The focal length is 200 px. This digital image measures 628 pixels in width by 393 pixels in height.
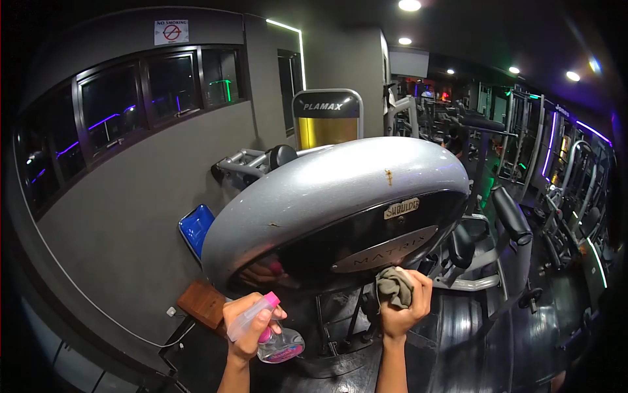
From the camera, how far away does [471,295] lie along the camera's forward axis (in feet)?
4.157

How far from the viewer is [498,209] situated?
1081 mm

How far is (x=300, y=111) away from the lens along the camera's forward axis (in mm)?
1648

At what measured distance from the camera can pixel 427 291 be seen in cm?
25.7

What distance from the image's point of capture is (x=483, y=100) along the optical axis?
163.58 inches

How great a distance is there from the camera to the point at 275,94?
1.970 metres

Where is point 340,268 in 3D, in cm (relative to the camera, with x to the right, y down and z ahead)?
(3.5, 8.5, 24.6)

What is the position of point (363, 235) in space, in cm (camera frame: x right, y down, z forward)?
(10.2, 6.9, 40.2)

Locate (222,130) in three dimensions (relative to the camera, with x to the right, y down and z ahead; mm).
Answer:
(-761, -593, 1474)

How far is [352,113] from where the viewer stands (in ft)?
4.892

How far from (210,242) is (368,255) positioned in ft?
0.725

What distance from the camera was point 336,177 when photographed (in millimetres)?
195

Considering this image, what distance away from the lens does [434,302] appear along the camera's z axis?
133.3 centimetres
